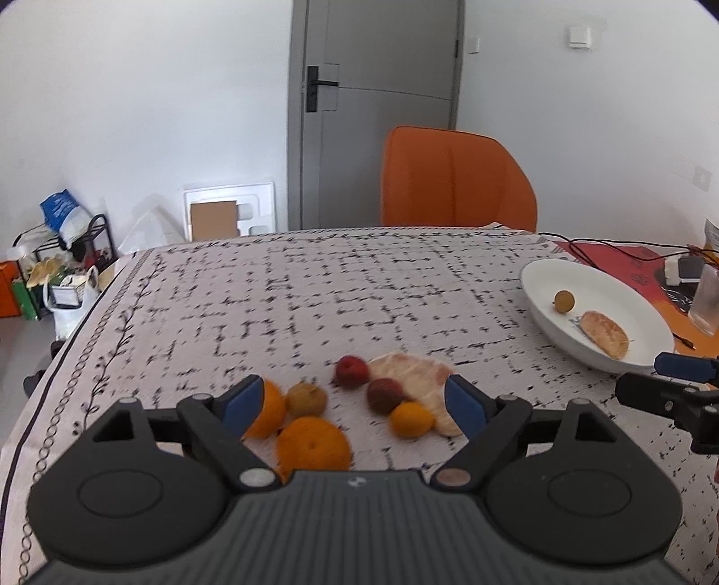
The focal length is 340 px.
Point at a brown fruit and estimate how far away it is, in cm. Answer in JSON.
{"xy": [385, 394], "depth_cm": 21.9}
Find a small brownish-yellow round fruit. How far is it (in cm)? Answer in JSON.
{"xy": [305, 398], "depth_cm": 20.8}
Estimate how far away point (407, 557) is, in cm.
4.0
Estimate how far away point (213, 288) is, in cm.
34.5
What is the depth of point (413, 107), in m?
1.514
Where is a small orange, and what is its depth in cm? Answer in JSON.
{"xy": [270, 419], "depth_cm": 19.2}
